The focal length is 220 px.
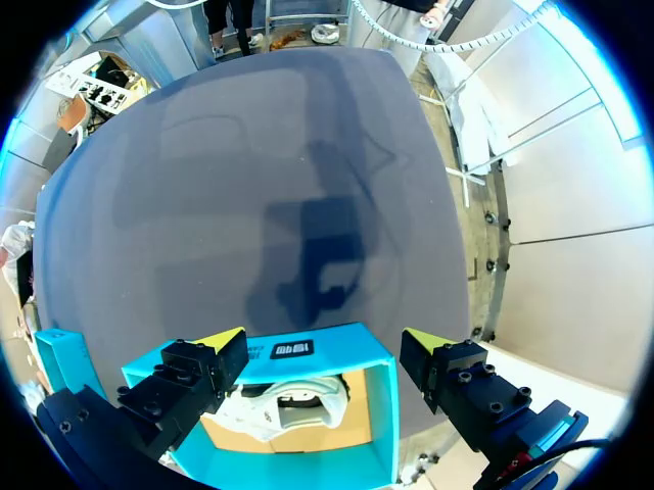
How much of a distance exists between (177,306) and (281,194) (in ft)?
0.908

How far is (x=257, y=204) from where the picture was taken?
0.338 metres

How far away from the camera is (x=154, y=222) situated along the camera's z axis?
319mm

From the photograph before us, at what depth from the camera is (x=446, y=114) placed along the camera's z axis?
1252mm

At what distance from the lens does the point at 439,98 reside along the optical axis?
1.249 metres

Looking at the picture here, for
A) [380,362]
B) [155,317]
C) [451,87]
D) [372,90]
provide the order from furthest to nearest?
[451,87], [372,90], [155,317], [380,362]

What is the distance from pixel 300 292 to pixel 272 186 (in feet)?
0.592

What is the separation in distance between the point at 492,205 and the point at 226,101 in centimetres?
172.1

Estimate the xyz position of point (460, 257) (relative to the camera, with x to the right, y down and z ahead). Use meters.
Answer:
(0.263, 0.015, 0.364)

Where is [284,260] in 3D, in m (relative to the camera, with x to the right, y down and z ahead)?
(-0.064, 0.017, 0.336)

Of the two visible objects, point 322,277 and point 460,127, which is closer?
point 322,277

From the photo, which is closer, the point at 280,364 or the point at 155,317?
the point at 280,364

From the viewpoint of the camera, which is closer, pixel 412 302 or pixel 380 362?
pixel 380 362

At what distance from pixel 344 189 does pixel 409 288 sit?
0.663ft

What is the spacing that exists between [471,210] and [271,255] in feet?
4.699

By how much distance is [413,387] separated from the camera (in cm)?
33.9

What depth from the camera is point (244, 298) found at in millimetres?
327

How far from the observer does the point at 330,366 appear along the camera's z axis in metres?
0.201

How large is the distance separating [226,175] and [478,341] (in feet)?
5.438

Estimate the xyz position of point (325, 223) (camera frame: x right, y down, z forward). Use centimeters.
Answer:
(0.0, -4.3, 34.6)

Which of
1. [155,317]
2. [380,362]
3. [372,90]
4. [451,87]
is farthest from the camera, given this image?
[451,87]

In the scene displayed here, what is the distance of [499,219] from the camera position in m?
1.243

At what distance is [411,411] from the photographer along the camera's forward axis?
335 millimetres
